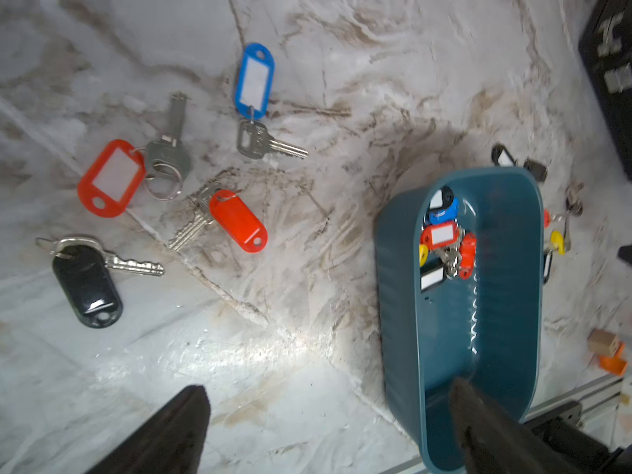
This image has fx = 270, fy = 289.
<question>Left or right: which way does the black-tagged key at [85, 280] travel to reach the blue-tagged key at [256, 73] in this shot?</question>
<answer>Right</answer>
<question>As seen in the frame, should the black-tagged key at [85, 280] be carried up or down to reach the blue-tagged key at [256, 73]?</question>
<answer>Up</answer>
